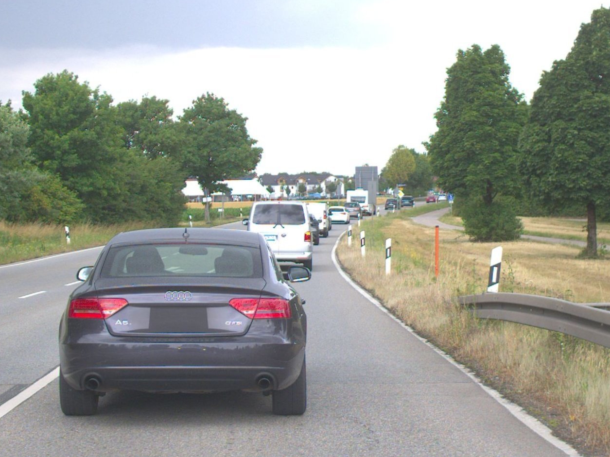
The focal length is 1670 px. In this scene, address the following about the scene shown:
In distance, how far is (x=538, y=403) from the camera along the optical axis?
42.8ft

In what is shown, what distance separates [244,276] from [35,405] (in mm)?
2483

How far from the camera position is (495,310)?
68.1 feet

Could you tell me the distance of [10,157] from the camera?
2941 inches

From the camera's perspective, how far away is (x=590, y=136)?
67.3 metres

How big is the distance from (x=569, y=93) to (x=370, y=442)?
5867 centimetres

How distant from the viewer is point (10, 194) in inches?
2997

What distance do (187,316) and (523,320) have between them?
7.34 metres

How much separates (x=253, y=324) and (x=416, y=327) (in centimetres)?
1202

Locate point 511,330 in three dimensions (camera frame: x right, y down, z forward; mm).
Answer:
(2246, 1109, 18178)

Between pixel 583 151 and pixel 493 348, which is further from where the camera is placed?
pixel 583 151

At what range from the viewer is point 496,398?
45.0ft

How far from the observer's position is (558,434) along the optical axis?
11533 millimetres

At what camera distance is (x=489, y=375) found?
15.5 metres

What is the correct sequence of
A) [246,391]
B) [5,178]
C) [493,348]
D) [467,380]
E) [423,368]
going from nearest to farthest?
[246,391] → [467,380] → [423,368] → [493,348] → [5,178]

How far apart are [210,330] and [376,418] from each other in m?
1.75

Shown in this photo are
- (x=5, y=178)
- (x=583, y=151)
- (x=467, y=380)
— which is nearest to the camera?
(x=467, y=380)

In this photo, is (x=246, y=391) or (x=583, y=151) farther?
(x=583, y=151)

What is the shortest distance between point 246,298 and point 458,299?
13.5m

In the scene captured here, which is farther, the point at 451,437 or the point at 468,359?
the point at 468,359

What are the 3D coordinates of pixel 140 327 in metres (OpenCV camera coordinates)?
(-1.11, 0.66, 11.22)

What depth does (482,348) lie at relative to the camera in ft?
58.6

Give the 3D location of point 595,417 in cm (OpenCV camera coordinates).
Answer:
(205, 133, 1178)
